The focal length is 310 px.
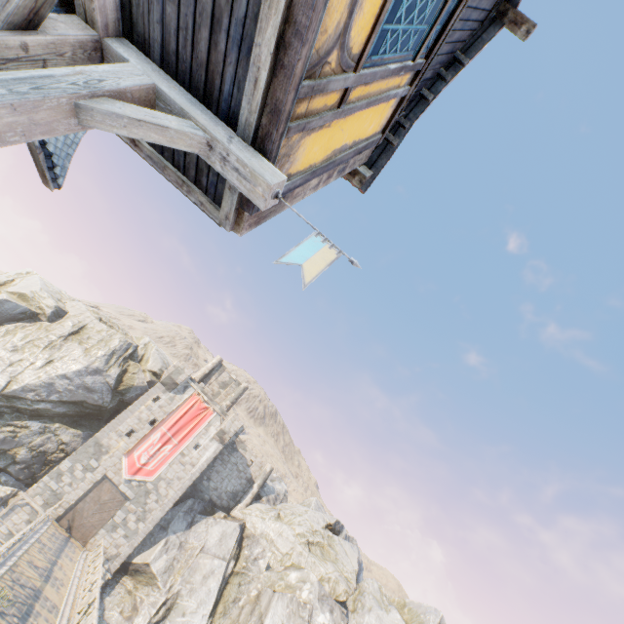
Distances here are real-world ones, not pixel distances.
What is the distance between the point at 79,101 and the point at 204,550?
34.7 metres

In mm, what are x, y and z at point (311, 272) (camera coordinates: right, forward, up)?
(-3, 2188, 277)

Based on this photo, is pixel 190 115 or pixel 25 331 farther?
pixel 25 331

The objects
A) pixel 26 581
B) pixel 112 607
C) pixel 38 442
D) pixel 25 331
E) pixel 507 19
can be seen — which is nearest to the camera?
pixel 507 19

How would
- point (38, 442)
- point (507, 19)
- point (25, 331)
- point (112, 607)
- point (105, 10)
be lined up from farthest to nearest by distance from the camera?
point (25, 331)
point (38, 442)
point (112, 607)
point (507, 19)
point (105, 10)

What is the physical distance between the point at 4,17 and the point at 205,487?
36.8m

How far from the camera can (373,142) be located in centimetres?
455

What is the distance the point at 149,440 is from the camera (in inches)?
1113

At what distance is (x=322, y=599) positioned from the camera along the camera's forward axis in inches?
979

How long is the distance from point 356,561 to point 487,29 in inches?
1576

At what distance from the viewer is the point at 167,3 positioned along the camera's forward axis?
2193 mm

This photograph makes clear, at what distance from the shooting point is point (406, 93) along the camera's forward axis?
13.5 ft

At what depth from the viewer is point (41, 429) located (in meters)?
25.6

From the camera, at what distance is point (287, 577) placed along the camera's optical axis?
26781 mm

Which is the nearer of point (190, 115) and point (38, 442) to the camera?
point (190, 115)

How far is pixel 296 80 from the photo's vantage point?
2078 mm

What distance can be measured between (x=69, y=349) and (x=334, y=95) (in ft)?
114

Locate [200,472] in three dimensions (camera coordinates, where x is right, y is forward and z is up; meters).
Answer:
(-10.52, 29.41, -15.12)

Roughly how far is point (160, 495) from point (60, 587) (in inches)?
481

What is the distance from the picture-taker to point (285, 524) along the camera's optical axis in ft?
104

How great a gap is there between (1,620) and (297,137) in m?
16.9

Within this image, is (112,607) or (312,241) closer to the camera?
(312,241)

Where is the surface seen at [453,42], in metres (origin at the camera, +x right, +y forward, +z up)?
(2.15, 4.72, 4.08)
